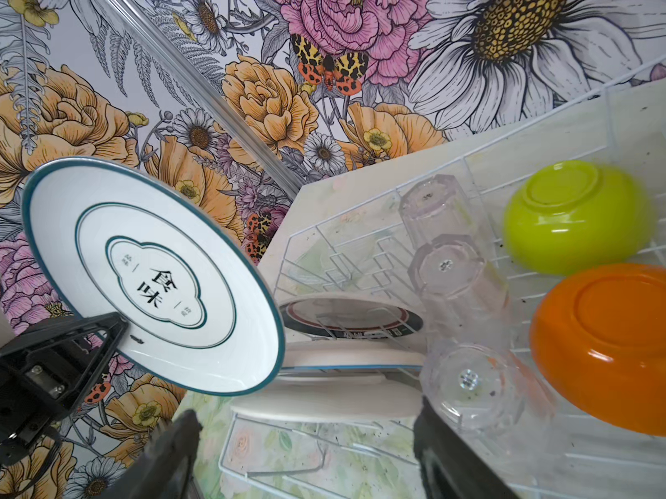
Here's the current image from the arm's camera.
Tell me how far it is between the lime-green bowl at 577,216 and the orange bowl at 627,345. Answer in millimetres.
108 millimetres
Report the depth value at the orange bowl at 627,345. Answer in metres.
0.193 metres
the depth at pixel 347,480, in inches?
12.5 inches
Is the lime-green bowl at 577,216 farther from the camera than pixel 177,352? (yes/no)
Yes
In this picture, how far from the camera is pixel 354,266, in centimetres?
51.2 centimetres
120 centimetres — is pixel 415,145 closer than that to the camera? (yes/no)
Yes
